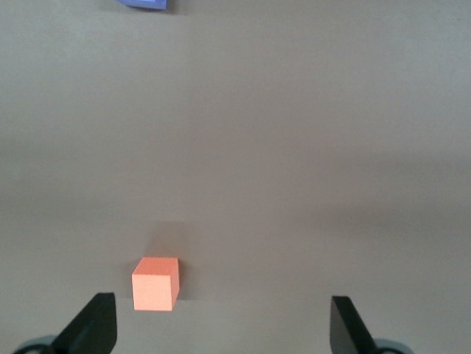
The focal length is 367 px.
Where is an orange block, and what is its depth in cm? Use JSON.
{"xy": [154, 284], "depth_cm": 56.5}
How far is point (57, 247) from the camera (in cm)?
61.4
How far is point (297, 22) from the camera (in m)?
0.525
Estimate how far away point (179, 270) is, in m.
0.623
